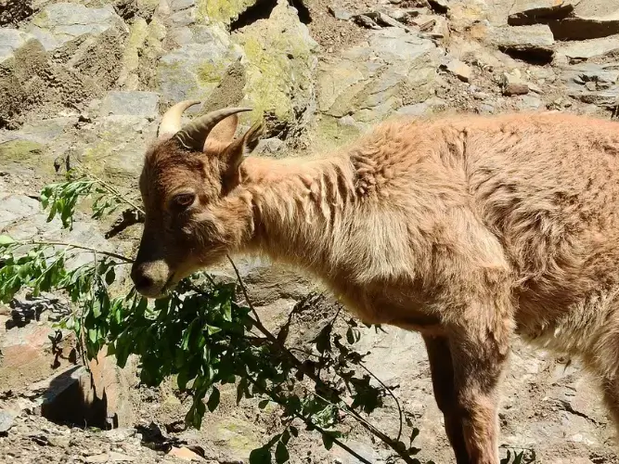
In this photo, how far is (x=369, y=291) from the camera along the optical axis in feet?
36.2

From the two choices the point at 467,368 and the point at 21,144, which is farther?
the point at 21,144

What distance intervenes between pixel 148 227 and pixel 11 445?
5.21ft

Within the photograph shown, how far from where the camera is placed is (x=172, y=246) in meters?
11.3

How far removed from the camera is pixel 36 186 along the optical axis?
613 inches

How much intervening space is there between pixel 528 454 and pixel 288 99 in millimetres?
5348

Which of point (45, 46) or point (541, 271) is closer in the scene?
point (541, 271)

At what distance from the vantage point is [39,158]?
52.3ft

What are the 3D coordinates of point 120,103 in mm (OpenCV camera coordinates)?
(-1725, -1171, 16587)

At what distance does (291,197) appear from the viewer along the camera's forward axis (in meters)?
11.5

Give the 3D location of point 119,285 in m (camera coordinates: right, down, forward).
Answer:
(-1.48, 0.41, 14.14)

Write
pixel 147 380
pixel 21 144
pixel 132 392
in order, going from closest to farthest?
pixel 147 380 < pixel 132 392 < pixel 21 144

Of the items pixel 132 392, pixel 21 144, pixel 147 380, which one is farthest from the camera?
pixel 21 144

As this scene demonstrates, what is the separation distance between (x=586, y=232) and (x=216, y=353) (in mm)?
2332

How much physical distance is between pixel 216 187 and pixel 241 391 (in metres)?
1.40

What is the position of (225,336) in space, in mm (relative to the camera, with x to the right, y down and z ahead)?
(-497, 614, 10713)

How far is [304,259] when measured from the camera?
11618 millimetres

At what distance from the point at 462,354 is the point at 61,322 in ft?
8.76

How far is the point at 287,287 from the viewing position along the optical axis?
50.0 feet

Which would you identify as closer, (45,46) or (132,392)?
(132,392)

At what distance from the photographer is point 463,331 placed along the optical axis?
10.6 m

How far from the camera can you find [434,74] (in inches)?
738

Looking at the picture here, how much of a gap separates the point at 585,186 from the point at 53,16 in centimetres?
758
